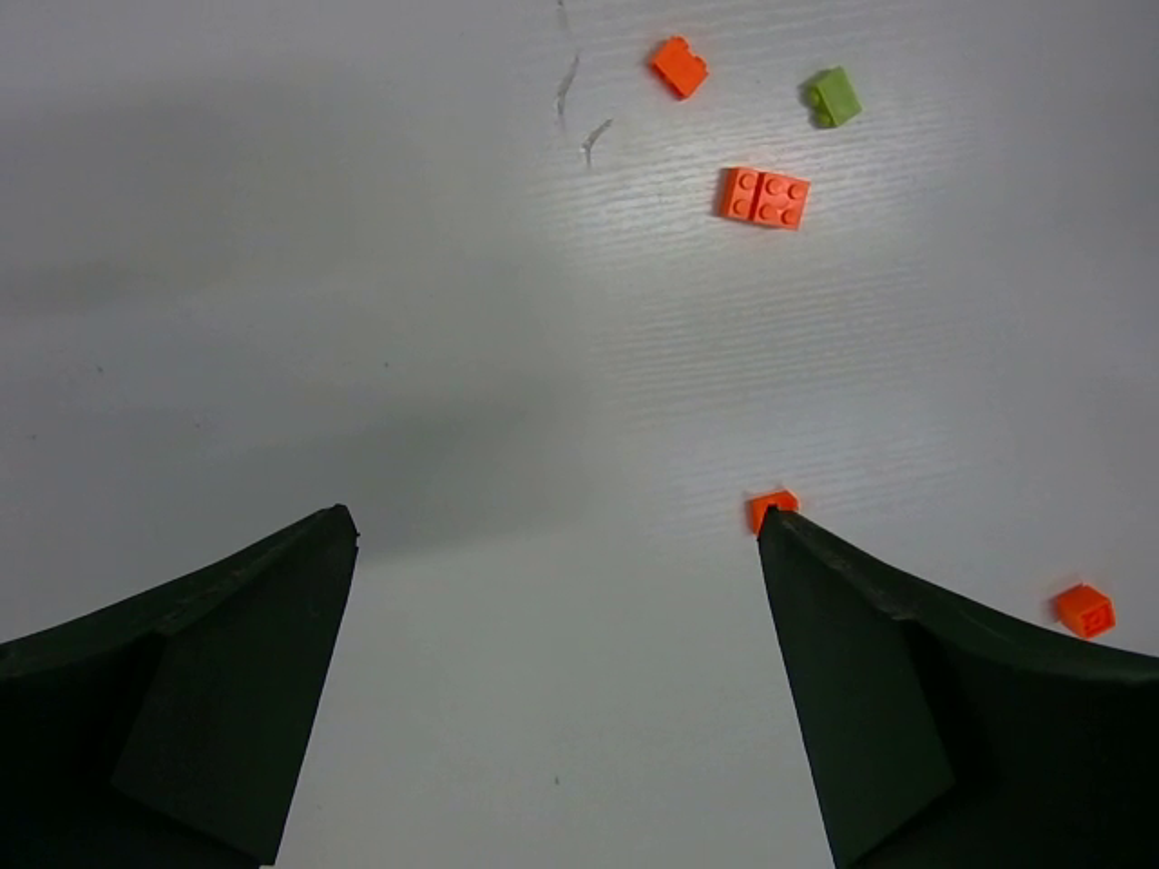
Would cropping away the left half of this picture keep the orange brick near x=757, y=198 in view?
yes
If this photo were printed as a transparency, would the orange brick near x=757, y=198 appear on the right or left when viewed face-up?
right
